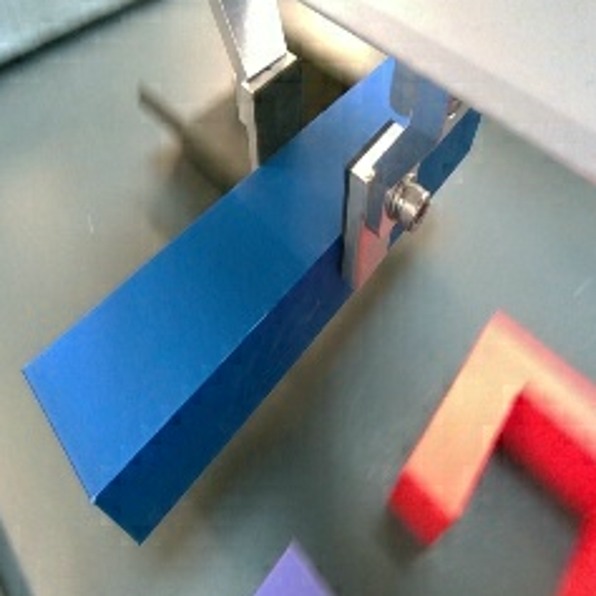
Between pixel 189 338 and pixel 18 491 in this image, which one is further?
pixel 18 491

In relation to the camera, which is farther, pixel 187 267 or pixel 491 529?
pixel 491 529

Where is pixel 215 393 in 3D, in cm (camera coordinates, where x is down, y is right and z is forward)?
(2.0, -2.3, 10.7)

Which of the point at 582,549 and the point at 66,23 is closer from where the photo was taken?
the point at 582,549

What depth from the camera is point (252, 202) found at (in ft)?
0.432

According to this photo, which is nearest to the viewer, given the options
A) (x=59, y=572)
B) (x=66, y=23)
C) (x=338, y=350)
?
(x=59, y=572)

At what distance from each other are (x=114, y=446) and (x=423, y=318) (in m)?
0.157

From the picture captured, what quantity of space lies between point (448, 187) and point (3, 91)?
12.83 inches

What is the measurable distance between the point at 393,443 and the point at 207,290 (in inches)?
4.05

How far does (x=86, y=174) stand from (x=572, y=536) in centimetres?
29.4

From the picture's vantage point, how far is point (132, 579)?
0.478ft

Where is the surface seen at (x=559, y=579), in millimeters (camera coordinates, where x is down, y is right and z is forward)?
(81, 100, 149)

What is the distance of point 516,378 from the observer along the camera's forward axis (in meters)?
0.155

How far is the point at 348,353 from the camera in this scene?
7.60 inches

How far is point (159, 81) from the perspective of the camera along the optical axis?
0.986ft

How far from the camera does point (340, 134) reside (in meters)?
0.148

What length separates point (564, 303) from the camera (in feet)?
0.690

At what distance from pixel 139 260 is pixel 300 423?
0.114 metres

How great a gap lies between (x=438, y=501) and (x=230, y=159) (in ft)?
0.493

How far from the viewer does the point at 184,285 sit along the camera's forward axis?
0.115 meters

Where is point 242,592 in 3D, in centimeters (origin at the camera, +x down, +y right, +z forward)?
(8.3, -2.1, 14.5)

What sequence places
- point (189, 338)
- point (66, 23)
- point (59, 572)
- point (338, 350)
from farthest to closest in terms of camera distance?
point (66, 23), point (338, 350), point (59, 572), point (189, 338)

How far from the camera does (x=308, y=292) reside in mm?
123
